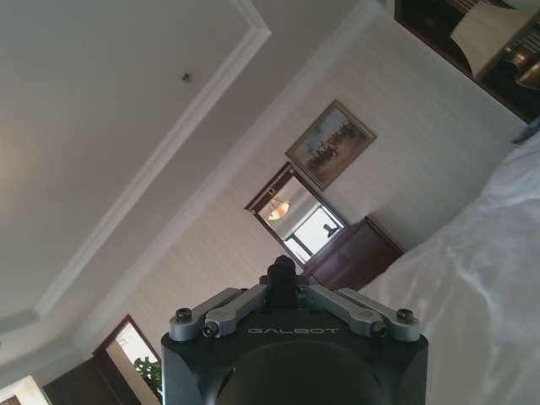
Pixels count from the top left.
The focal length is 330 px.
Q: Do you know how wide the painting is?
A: about 0.77 m
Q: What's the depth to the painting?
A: about 3.49 m
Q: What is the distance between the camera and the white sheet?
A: about 0.70 m
